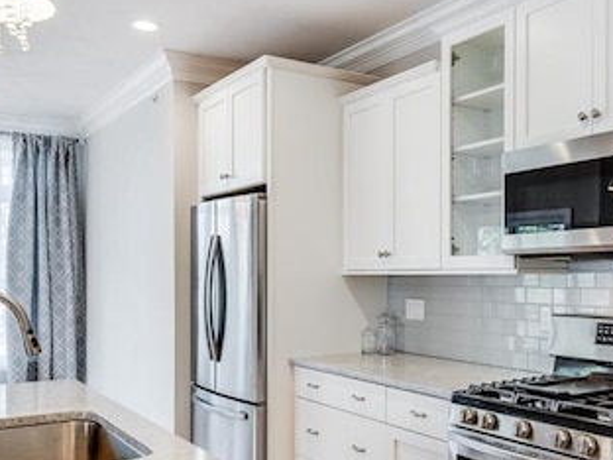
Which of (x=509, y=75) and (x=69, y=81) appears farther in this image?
(x=69, y=81)

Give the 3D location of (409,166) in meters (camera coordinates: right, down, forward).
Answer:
(0.50, -0.30, 3.38)

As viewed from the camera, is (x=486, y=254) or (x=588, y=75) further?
(x=486, y=254)

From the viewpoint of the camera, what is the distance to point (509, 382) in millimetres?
2563

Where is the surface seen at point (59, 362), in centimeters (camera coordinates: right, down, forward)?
(-201, 111, 609)

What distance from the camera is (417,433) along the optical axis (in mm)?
2785

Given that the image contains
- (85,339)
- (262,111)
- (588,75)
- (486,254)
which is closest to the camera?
(588,75)

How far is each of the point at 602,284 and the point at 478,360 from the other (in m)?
0.82

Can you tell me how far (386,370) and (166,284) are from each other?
5.67 ft

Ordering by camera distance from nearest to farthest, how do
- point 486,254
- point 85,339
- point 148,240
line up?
point 486,254
point 148,240
point 85,339

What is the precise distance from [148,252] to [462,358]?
2.27 meters

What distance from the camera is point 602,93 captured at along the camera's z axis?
238 centimetres

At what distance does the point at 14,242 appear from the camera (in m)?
6.05

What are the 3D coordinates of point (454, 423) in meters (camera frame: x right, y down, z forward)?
(0.53, 0.69, 2.45)

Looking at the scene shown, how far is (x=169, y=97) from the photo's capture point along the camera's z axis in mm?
4481

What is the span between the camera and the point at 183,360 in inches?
167

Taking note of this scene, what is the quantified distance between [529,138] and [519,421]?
3.60ft

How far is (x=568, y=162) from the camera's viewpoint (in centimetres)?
246

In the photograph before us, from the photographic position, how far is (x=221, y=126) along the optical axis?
4.16m

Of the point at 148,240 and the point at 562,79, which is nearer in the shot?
the point at 562,79

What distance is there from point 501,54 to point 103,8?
1971mm

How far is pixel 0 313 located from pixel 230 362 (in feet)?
10.3

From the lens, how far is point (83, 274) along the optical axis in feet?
20.6
